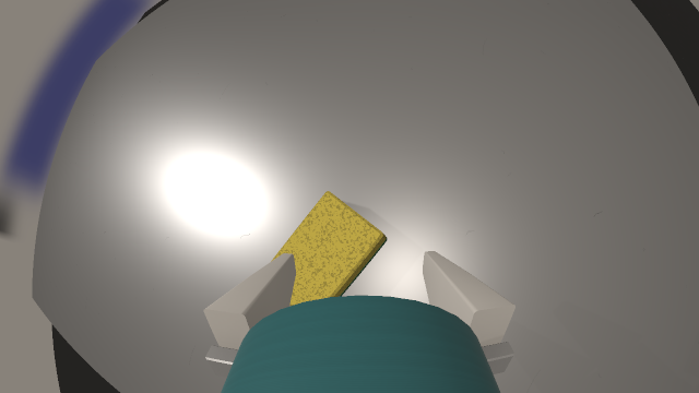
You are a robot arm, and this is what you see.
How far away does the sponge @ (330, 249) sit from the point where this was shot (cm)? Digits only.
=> 19.9
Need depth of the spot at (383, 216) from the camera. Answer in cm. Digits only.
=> 22.2
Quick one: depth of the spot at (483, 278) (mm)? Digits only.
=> 187
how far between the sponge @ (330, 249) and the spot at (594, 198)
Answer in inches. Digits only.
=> 9.3
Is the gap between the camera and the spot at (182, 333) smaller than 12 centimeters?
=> No.
